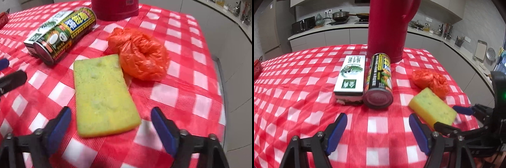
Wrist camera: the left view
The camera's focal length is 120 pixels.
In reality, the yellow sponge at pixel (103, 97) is 59mm wide.
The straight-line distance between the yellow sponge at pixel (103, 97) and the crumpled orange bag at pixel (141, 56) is 62mm.
